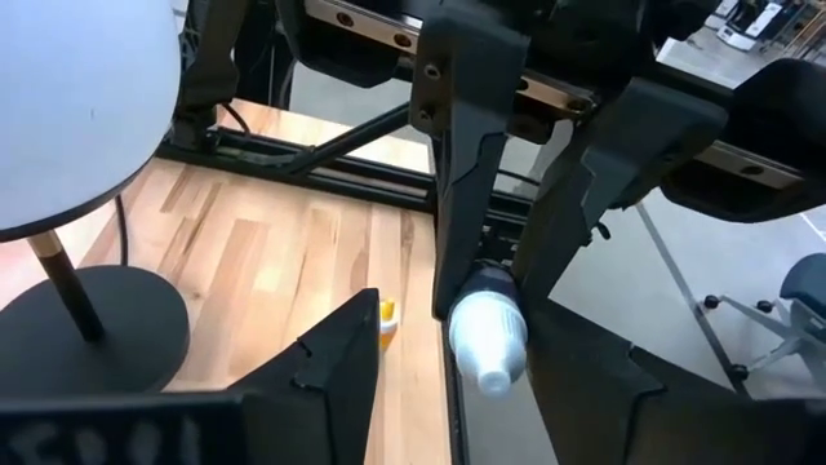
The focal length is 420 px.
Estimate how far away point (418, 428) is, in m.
0.431
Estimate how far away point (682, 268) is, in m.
2.292
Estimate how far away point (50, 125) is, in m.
0.175
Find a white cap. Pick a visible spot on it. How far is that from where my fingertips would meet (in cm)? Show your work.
Where the fingertips would meet: at (455, 309), depth ≈ 11.0 cm
White cap: at (488, 339), depth ≈ 8.6 cm
Forward = object depth - fingertip depth = 8.6 - 11.0 = -2.4 cm
Right of the fingertips ≈ 0.5 cm
Down from the fingertips ≈ 0.2 cm
Total distance = √(forward² + right² + down²) = √((-2.4)² + 0.5² + 0.2²) = 2.5 cm
